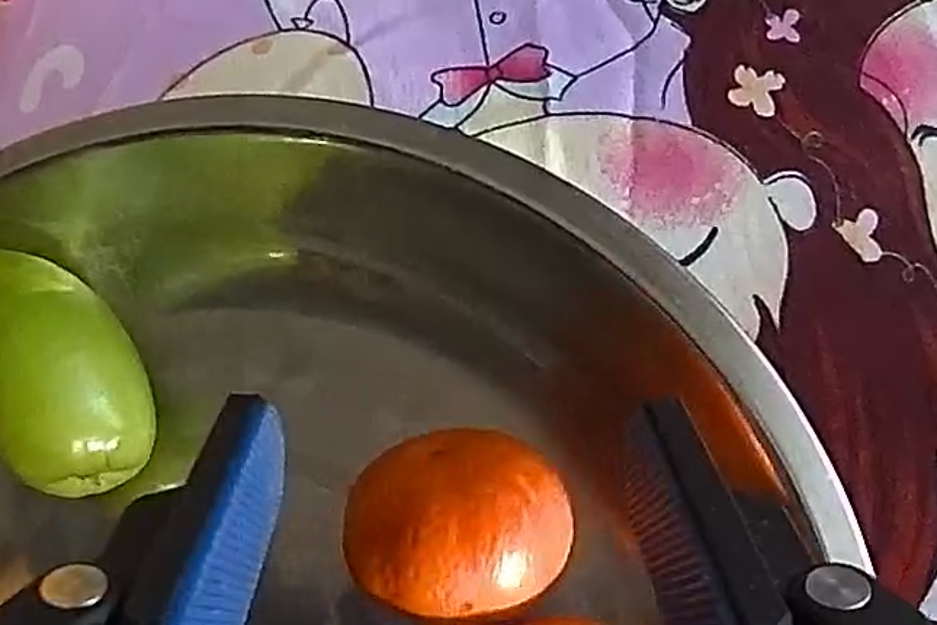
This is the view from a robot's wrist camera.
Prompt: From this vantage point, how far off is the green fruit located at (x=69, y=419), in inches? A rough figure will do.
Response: Around 6 inches.

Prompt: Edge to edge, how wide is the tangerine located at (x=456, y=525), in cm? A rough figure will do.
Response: It's about 4 centimeters across.

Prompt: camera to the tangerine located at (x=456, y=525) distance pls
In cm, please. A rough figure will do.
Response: The tangerine located at (x=456, y=525) sits about 13 centimeters away.

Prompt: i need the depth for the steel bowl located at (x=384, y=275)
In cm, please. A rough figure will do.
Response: Close to 18 centimeters.

